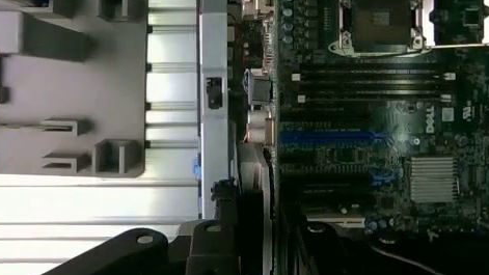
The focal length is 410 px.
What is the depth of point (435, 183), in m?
0.398
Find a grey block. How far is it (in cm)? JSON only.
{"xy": [12, 32], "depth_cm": 27.9}
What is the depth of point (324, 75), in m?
0.401
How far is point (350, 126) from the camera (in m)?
0.402
